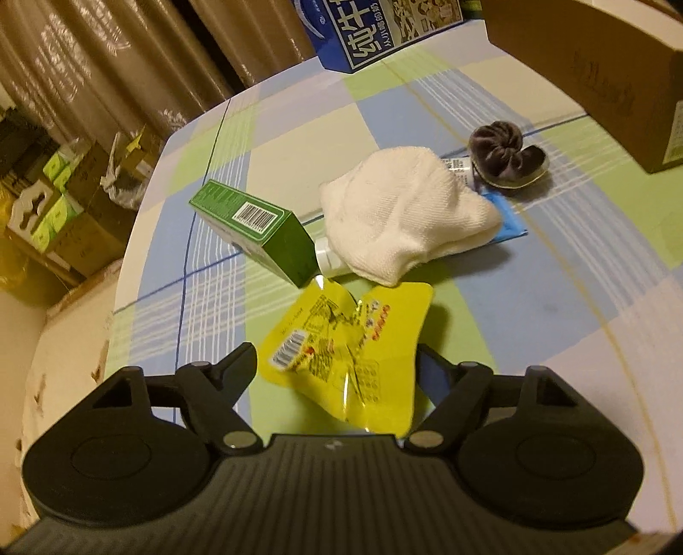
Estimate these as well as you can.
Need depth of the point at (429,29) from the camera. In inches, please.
16.4 inches.
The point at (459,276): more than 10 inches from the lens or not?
No.
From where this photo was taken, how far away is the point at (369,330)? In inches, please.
6.3 inches.
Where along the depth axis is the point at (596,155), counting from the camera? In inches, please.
7.5 inches.
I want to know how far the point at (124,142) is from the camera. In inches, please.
35.9 inches.
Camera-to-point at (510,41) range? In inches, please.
11.7 inches.
